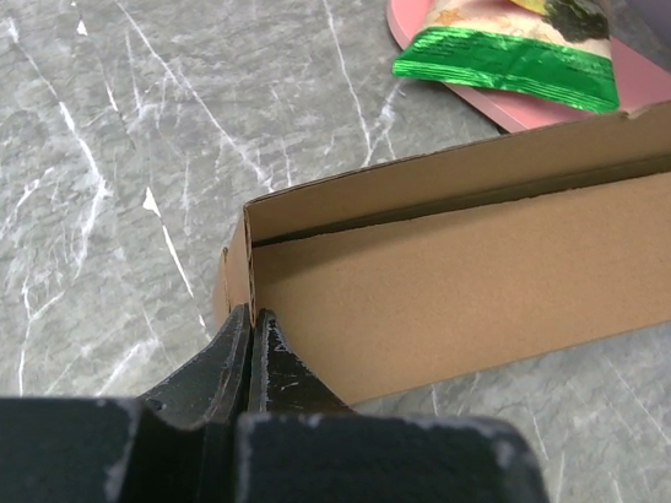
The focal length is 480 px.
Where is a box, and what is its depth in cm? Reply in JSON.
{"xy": [414, 271], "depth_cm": 18.7}
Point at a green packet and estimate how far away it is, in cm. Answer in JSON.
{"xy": [521, 28], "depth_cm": 38.1}
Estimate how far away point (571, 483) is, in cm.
33.9
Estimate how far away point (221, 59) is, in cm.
44.8
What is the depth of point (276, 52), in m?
0.461
